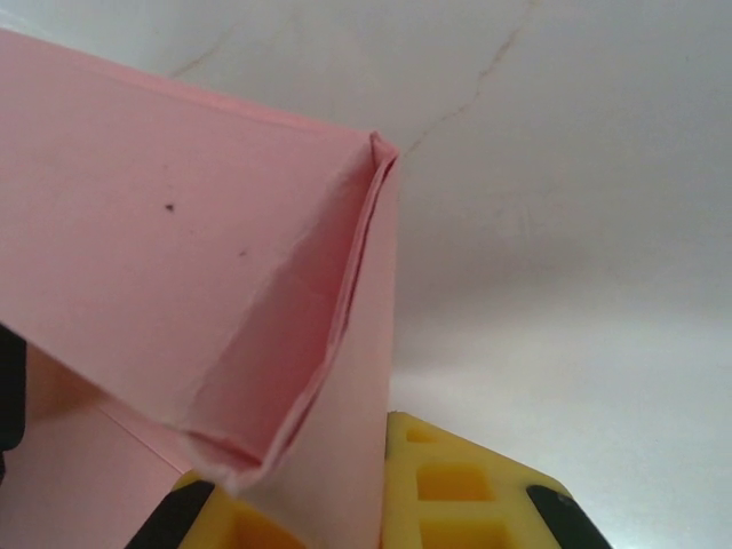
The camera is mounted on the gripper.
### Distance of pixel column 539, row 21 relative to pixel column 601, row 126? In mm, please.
41 mm

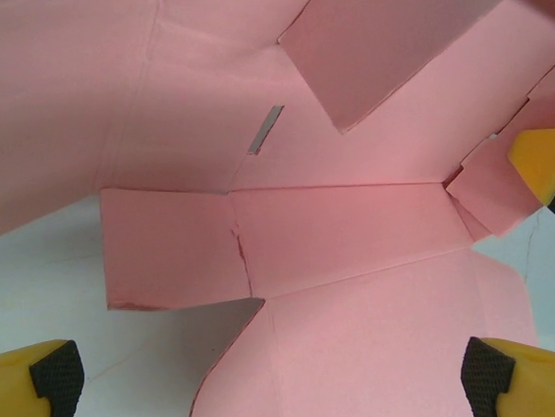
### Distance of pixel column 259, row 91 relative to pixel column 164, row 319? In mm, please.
106 mm

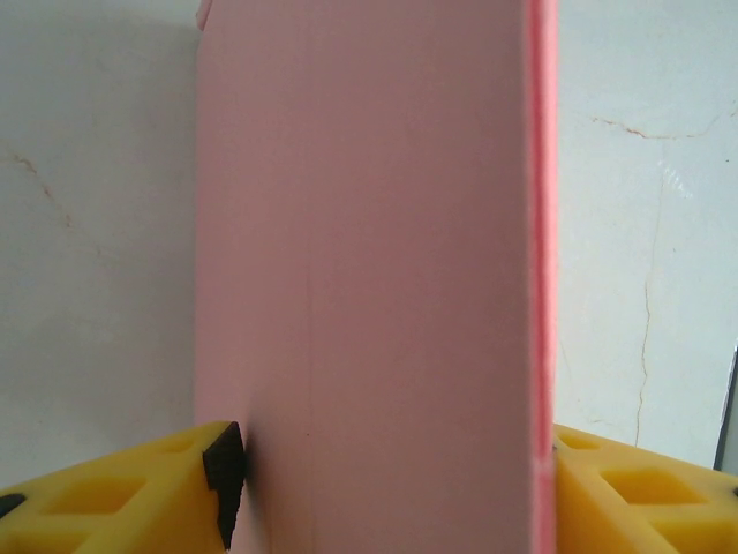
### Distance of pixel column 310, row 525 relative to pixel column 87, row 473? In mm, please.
36 mm

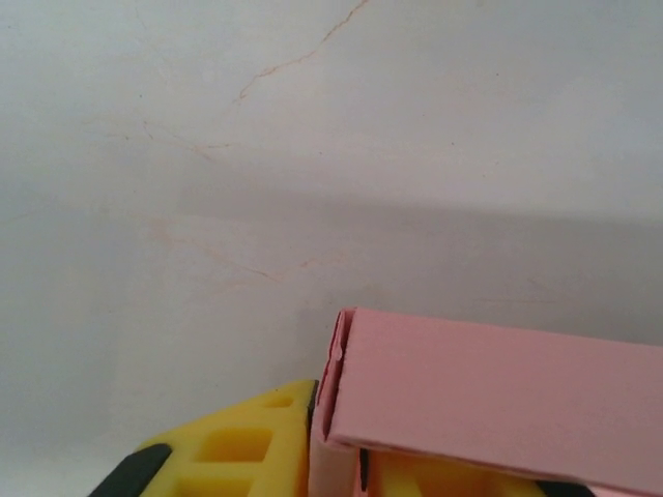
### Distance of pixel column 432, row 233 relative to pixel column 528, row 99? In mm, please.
61 mm

